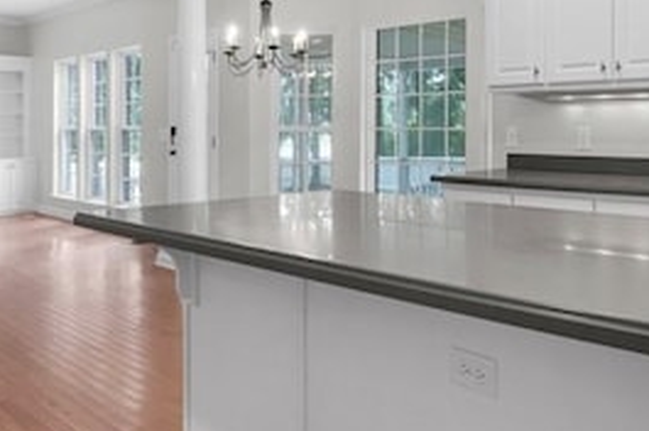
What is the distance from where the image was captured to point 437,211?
218 cm

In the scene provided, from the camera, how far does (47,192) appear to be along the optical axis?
10.4 m

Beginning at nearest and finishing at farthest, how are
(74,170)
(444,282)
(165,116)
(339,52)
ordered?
(444,282), (339,52), (165,116), (74,170)

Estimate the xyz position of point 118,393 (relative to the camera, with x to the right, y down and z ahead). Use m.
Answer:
(-0.90, 0.78, 3.58)

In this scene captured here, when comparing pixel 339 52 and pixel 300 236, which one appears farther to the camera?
pixel 339 52

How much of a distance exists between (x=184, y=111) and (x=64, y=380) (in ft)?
9.50

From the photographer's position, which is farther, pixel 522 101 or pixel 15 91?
pixel 15 91

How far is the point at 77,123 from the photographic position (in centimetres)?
982

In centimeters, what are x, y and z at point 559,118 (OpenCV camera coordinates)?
(141, -58, 399)

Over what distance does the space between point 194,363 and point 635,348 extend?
5.77 feet

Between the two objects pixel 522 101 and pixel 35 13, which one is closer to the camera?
pixel 522 101

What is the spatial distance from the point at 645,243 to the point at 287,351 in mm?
1017

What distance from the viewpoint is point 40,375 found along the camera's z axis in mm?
3891

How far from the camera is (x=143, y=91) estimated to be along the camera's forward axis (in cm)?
782

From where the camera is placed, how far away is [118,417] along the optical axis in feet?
10.9

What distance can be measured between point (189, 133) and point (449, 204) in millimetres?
4173

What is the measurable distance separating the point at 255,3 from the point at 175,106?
133cm

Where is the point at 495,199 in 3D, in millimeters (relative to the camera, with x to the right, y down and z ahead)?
(912, -89, 3627)

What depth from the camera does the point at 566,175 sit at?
3.85 meters

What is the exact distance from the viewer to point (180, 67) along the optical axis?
622cm

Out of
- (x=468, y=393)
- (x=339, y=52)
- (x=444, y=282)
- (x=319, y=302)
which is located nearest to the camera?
(x=444, y=282)

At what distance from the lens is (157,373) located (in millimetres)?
3799

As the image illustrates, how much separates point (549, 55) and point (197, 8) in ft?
11.5
